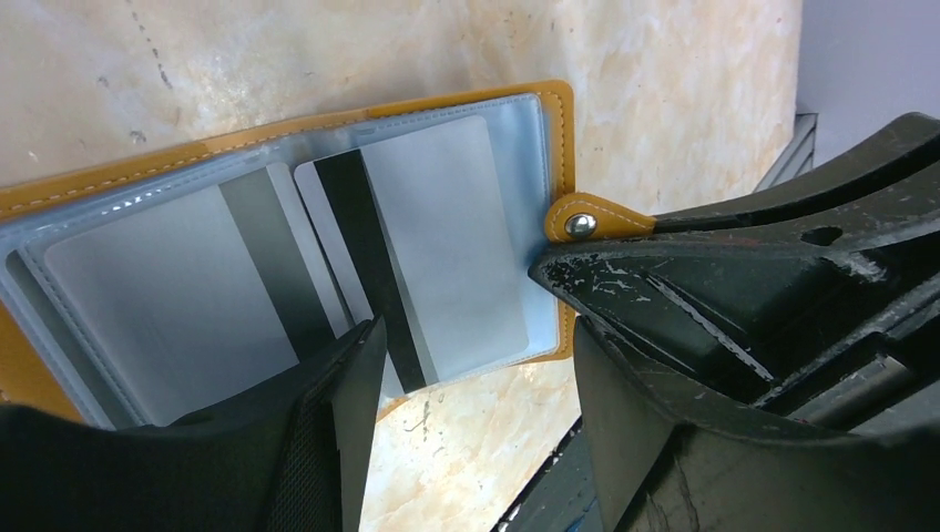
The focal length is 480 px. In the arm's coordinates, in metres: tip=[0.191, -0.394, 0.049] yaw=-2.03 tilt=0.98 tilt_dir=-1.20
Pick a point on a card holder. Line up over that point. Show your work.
Card holder: pixel (30, 237)
Spot straight below the gripper: (458, 321)
Error right in the image ≈ -0.098 m
Error up in the image ≈ 0.035 m
Image right, in the arm's axes = (cos(yaw), sin(yaw)) = (cos(-2.03), sin(-2.03)) = (-0.443, -0.896)
Image up, in the arm's axes = (-sin(yaw), cos(yaw)) = (0.896, -0.443)
Move = error right · image right + error up · image up = -0.098 · (-0.443, -0.896) + 0.035 · (0.896, -0.443) = (0.075, 0.072) m
New position = tip + move = (0.191, -0.394) + (0.075, 0.072) = (0.266, -0.322) m
Length of the move = √(0.075² + 0.072²) = 0.104 m
Lined up to begin with (within 0.02 m)? 0.104 ≥ 0.02, so no
